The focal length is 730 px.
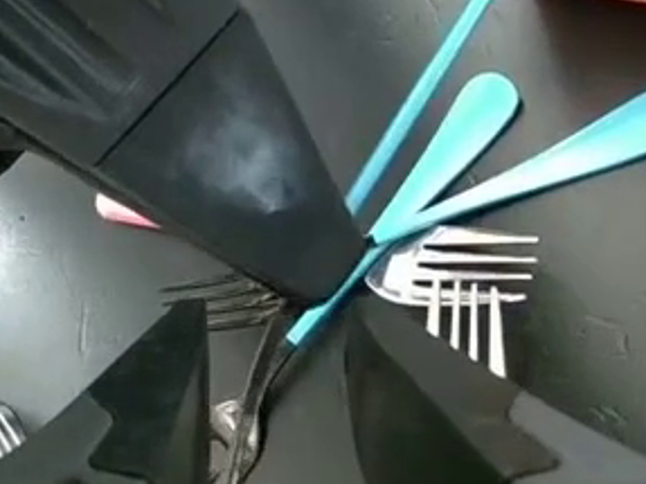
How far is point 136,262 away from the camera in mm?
303

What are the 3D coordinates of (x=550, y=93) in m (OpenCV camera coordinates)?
(0.071, -0.048, 0.245)

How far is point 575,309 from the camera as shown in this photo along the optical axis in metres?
0.220

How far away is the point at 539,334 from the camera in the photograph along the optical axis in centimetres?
22.2

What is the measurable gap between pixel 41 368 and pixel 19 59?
0.821ft

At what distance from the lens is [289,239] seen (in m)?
0.099

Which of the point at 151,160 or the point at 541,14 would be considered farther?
the point at 541,14

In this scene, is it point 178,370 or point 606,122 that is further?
point 606,122

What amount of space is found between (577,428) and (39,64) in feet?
0.238

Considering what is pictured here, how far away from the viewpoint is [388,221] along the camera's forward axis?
0.253m

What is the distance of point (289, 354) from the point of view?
10.07 inches

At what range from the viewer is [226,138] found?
0.311ft

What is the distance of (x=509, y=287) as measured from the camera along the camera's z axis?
0.756ft

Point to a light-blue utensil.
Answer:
(476, 3)

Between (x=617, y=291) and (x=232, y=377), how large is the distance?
4.99 inches

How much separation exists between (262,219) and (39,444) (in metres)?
0.045

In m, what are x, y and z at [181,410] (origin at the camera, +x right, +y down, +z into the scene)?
(-0.014, 0.016, 0.069)

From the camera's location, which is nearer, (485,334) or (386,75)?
(485,334)
